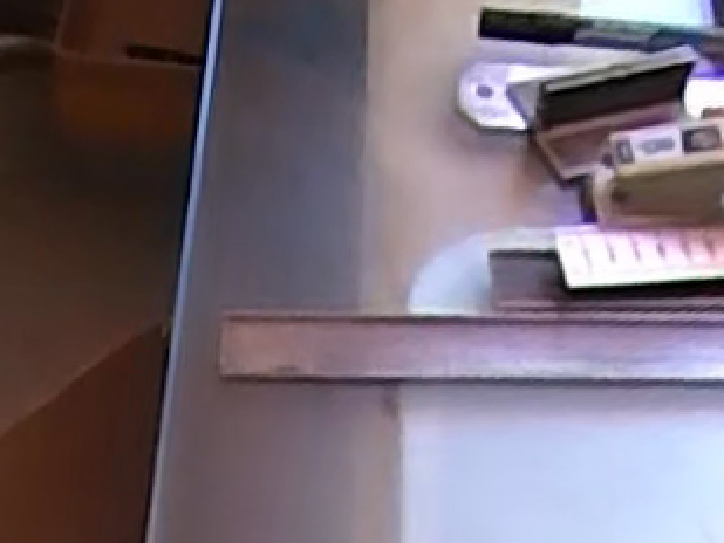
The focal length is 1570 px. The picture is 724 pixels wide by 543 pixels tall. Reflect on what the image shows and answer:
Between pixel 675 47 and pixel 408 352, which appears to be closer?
pixel 408 352

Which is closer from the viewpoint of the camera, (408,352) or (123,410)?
(408,352)

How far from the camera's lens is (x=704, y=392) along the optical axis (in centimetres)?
59.8

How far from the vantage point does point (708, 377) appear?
0.602 m

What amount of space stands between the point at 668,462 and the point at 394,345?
0.109 m

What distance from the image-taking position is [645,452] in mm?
574

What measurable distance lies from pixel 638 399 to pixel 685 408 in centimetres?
1.8

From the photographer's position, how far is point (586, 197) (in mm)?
673

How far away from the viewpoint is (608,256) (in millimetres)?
624

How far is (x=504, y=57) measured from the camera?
720 millimetres

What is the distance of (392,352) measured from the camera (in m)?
0.591

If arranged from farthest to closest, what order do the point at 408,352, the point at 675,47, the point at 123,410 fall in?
the point at 123,410, the point at 675,47, the point at 408,352

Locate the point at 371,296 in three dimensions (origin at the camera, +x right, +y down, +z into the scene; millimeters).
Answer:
(4, 10, 644)

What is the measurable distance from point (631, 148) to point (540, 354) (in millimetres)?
96

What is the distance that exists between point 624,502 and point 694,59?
23.9 cm

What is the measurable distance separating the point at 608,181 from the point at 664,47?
10.5 centimetres

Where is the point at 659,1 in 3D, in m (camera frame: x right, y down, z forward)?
(0.158, -0.144, 0.837)

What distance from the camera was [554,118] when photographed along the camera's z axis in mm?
687

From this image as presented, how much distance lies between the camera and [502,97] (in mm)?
701

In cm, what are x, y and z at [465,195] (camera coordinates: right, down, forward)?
(4.6, -3.4, 69.7)

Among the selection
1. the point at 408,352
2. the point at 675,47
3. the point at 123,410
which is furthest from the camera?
the point at 123,410
